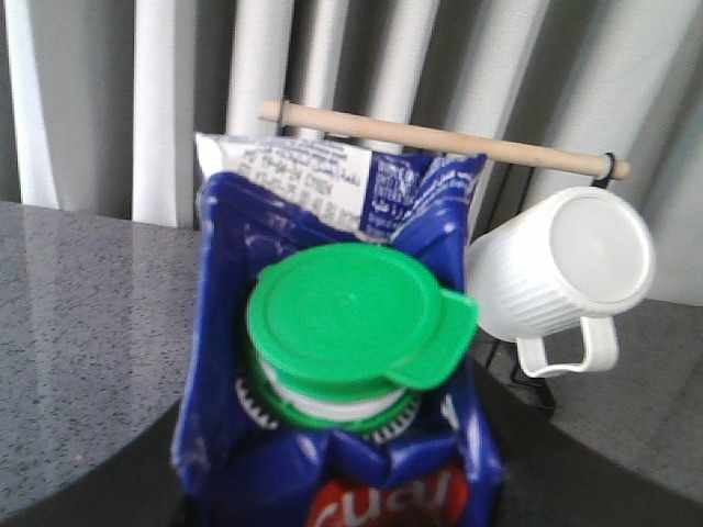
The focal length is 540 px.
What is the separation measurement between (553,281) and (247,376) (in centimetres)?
24.1

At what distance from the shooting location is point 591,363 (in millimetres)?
291

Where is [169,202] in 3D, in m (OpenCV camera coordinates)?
(-0.176, -0.035, 0.521)

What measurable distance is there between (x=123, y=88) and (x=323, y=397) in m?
0.500

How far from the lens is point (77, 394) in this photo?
13.23 inches

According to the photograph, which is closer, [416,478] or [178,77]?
[416,478]

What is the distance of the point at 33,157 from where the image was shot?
50.5 centimetres

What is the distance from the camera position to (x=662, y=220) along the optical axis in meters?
0.561

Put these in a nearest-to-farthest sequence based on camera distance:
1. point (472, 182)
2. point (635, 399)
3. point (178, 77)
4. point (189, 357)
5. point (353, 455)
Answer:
point (353, 455), point (472, 182), point (189, 357), point (635, 399), point (178, 77)

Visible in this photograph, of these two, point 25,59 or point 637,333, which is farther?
point 637,333

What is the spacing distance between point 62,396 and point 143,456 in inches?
12.14

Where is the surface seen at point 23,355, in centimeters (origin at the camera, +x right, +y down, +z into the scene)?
(-21.6, 7.6, 35.7)

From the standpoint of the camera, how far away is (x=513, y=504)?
0.222 feet

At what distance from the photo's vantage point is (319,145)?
0.100 m

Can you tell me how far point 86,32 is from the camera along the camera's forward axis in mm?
464

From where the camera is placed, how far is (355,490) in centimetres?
7.8

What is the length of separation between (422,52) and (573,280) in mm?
222

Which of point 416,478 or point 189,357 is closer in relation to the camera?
point 416,478

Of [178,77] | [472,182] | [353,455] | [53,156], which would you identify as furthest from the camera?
[53,156]

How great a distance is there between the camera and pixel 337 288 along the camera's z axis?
0.085 m

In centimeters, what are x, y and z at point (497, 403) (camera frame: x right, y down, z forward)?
(2.3, 2.6, 8.5)

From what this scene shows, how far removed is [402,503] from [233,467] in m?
0.026
